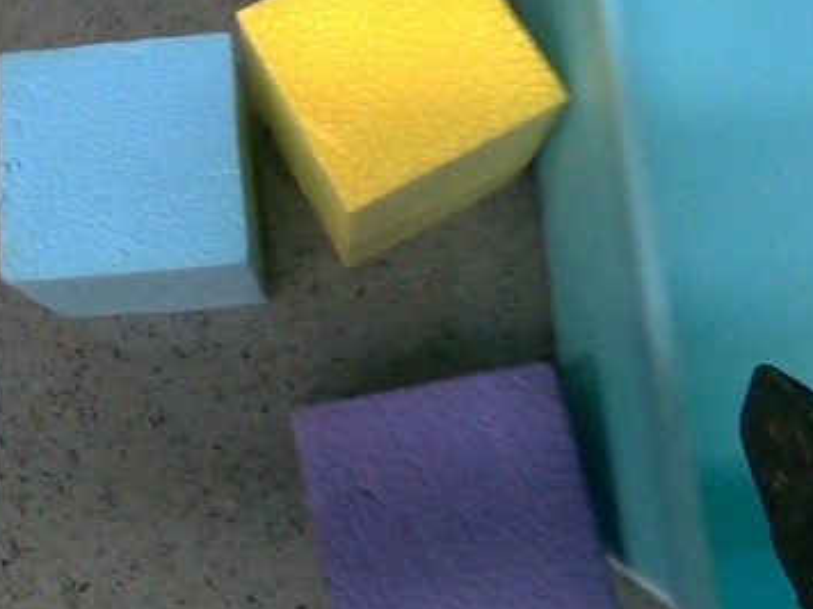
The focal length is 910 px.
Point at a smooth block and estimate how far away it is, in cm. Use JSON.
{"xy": [126, 208], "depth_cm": 21.1}
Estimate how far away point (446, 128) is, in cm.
20.8
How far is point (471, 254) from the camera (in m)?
0.259
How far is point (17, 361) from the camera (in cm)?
26.1
